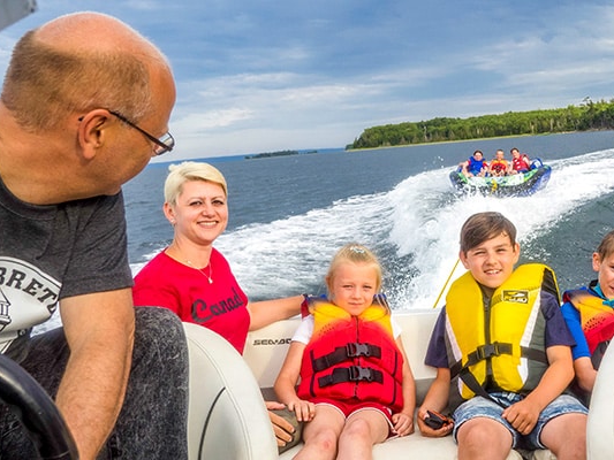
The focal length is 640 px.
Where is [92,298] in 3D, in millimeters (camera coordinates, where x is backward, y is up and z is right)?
(-1420, -151, -470)

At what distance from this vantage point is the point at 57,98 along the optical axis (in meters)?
1.21

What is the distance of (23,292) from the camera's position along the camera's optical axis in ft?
4.53

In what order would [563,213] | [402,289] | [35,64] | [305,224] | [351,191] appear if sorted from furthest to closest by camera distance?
[351,191] → [305,224] → [563,213] → [402,289] → [35,64]

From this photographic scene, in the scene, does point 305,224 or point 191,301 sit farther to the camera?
point 305,224

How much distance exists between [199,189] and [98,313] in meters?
1.12

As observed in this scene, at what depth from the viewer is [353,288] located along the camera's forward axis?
8.30ft

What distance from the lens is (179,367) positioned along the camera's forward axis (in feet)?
4.82

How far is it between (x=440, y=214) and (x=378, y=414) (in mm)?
8467

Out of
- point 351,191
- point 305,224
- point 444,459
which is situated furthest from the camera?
point 351,191

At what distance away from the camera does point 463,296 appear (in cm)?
243

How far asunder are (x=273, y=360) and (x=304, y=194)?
1945cm

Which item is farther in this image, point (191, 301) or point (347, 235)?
point (347, 235)

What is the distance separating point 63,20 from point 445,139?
2300 inches

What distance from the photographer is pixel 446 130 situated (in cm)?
5596

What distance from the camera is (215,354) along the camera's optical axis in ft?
5.71

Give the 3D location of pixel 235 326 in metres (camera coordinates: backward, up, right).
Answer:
(-2.40, -0.36, -0.27)

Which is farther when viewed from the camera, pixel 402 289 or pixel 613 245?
pixel 402 289

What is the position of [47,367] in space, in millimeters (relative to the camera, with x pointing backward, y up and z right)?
(-1485, -316, -594)

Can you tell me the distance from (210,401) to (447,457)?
83 cm

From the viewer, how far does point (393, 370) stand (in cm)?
242

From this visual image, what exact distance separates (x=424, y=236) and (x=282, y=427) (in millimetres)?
6622

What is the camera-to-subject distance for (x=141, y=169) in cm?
144
